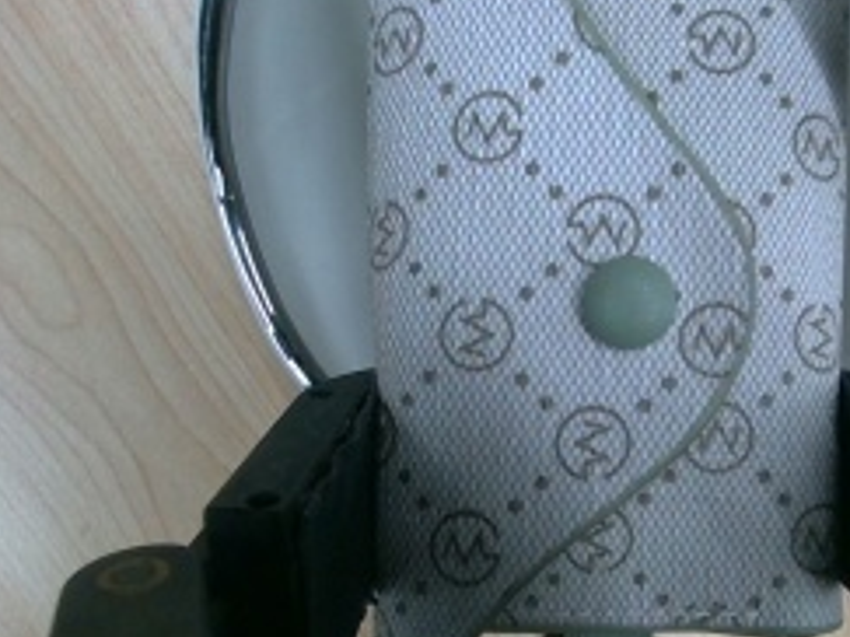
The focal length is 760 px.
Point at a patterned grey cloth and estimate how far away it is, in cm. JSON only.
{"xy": [606, 106], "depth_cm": 8.4}
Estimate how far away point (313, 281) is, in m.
0.121
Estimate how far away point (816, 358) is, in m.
0.087
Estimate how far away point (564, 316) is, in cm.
8.6
